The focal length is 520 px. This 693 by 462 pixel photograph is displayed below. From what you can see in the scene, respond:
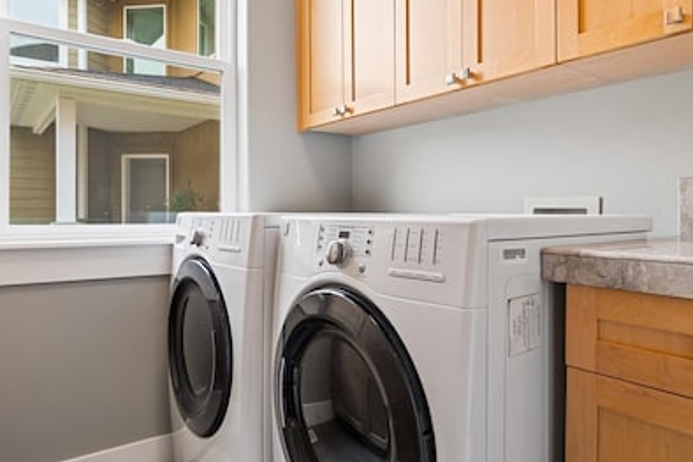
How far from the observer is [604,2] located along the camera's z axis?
3.99 ft

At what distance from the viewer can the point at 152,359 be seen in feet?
7.01

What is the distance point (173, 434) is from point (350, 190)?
1.38 metres

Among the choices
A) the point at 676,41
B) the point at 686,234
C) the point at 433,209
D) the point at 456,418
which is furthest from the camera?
the point at 433,209

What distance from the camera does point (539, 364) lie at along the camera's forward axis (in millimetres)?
1088

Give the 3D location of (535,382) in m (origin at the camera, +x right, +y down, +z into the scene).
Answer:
(0.40, 0.32, 1.08)

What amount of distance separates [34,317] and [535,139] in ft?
6.19

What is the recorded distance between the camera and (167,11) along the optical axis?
7.47ft

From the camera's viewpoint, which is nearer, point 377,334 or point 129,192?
point 377,334

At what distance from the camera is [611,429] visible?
1.00 meters

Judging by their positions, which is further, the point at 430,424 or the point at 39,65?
the point at 39,65

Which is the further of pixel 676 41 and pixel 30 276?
pixel 30 276

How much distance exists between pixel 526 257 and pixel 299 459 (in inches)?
31.0

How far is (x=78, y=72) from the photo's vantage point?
2.07 meters

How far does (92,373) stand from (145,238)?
54 centimetres

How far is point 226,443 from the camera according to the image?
1.61 m

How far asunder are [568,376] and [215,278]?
1075 millimetres

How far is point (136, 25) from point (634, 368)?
218 cm

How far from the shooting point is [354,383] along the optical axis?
1268mm

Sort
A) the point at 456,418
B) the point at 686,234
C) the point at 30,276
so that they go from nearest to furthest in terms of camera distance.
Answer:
the point at 456,418 → the point at 686,234 → the point at 30,276

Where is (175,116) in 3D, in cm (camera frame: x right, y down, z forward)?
(-75, -50, 230)

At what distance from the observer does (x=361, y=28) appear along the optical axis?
200 centimetres

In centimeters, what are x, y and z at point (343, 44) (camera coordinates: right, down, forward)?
(-1, -77, 210)
